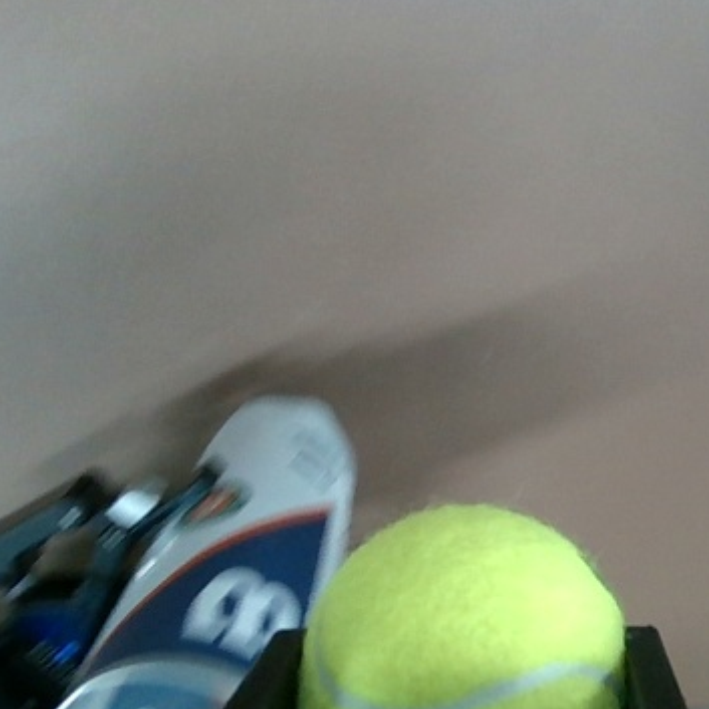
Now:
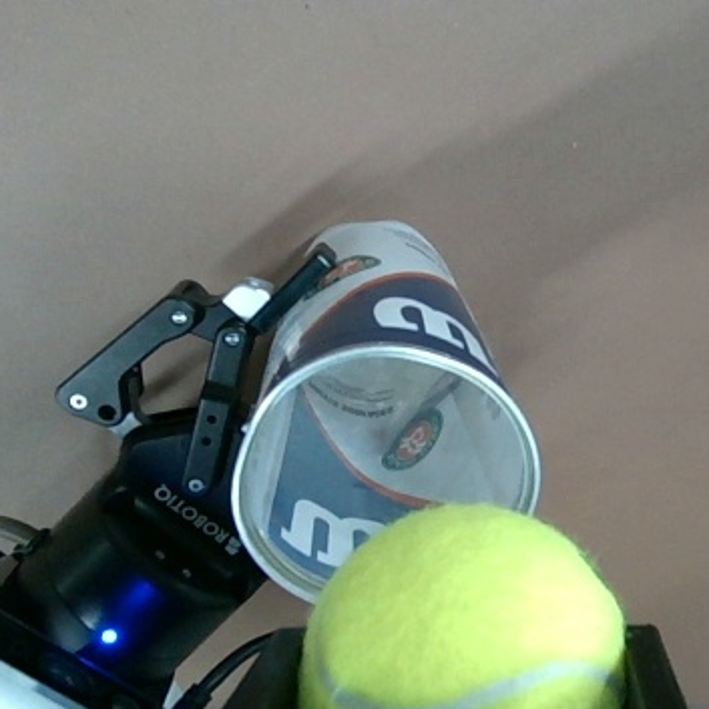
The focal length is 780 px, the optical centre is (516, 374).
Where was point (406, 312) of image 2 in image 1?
[225, 599]
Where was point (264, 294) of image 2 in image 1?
[152, 499]
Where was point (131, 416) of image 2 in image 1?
[24, 581]
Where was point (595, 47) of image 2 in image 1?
[512, 272]
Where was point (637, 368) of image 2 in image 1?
hidden
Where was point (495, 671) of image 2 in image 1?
moved
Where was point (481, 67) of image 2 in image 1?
[403, 279]
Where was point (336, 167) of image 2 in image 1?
[262, 346]
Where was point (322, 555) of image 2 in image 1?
out of view
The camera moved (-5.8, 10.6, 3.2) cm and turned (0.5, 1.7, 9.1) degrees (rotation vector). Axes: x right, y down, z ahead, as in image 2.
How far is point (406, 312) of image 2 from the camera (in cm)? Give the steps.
Match in image 1: (225, 599)
Lens distortion: small
Without the rotation = (225, 599) rotated by (-0.5, -1.7, -9.1) degrees = (238, 655)
Shift in y = 655 - 312 = 343 px
Pixels from centre = 655 - 374 = 281 px
Depth = (focal length · move down - pixels from centre · move ahead) / shift = (780 · 10.6 - 281 · 3.2) / 343 = (8268 - 899.2) / 343 = 7368.8 / 343 = 21.5 cm
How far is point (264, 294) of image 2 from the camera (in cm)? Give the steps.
Match in image 1: (152, 499)
Lens distortion: small
Without the rotation = (152, 499) rotated by (-0.5, -1.7, -9.1) degrees = (148, 567)
Shift in y = 567 - 294 = 273 px
Pixels from centre = 567 - 374 = 193 px
Depth = (focal length · move down - pixels from centre · move ahead) / shift = (780 · 10.6 - 193 · 3.2) / 273 = (8268 - 617.6) / 273 = 7650.4 / 273 = 28.0 cm
